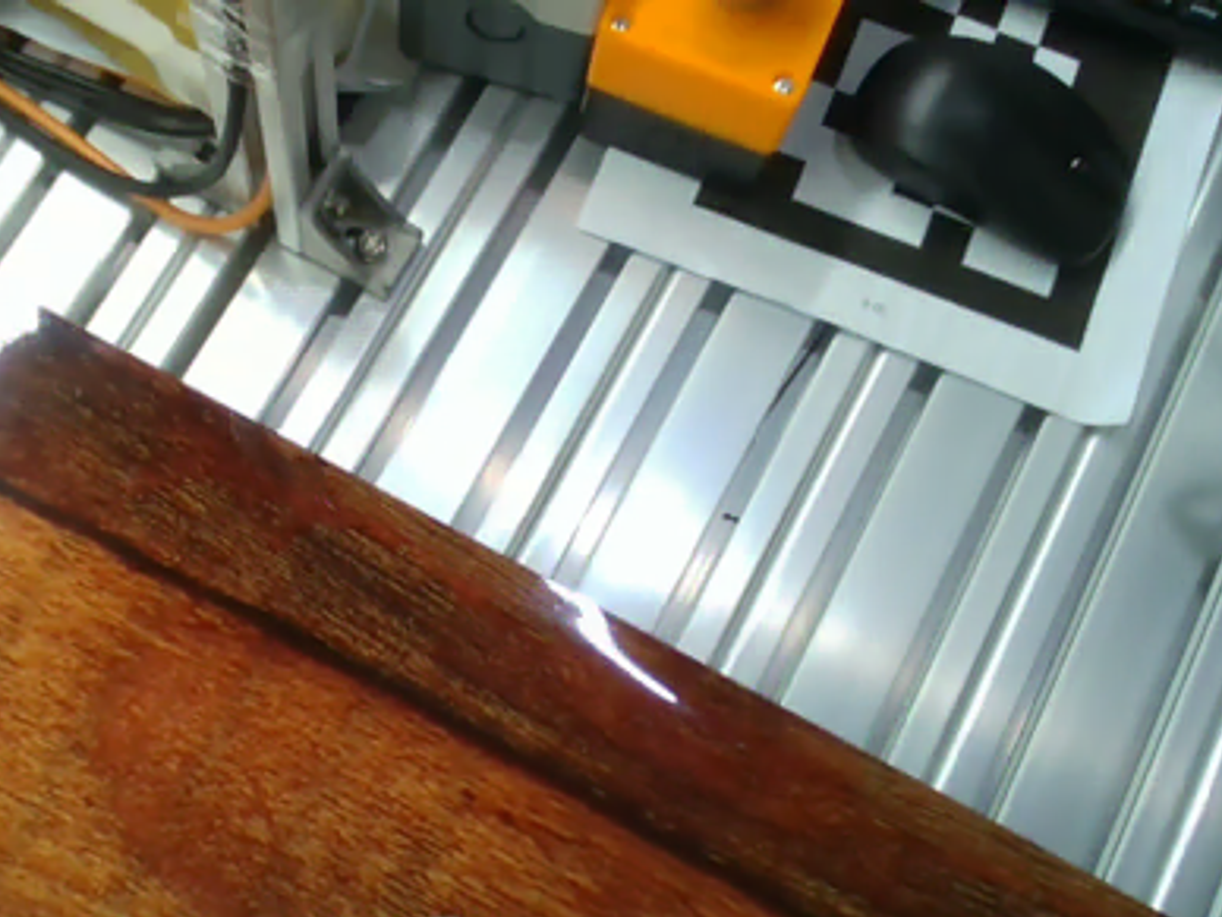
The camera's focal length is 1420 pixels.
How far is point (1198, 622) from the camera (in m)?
0.50
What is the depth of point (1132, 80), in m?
0.55
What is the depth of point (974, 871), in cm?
47.3
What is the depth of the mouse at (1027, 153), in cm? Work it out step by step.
Physical size ≈ 10.1 cm
Edges: (868, 79), (1125, 198)
Size in the image = √((1125 - 868)² + (198 - 79)²) = 283 px
Distance from the camera = focal length · physical size / size in the image = 1420 · 10.1 / 283 = 50.7 cm
